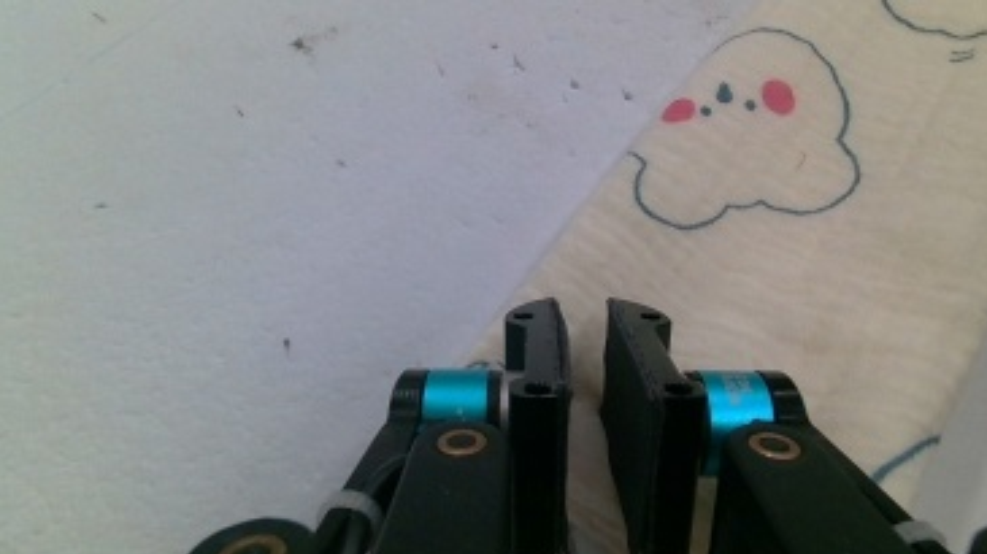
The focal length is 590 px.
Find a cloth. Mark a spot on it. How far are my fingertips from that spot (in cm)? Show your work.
Where the fingertips would meet: at (575, 363), depth: about 11.4 cm
Cloth: at (809, 209), depth: about 12.7 cm
Forward = object depth - fingertip depth = 12.7 - 11.4 = 1.3 cm
Right of the fingertips: about 5.3 cm
Down from the fingertips: about -3.3 cm
Straight-line distance = sqrt(forward^2 + right^2 + down^2) = sqrt(1.3^2 + 5.3^2 + (-3.3)^2) = 6.4 cm
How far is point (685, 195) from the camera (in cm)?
12.9
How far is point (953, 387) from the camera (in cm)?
12.1
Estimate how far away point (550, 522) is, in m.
0.08
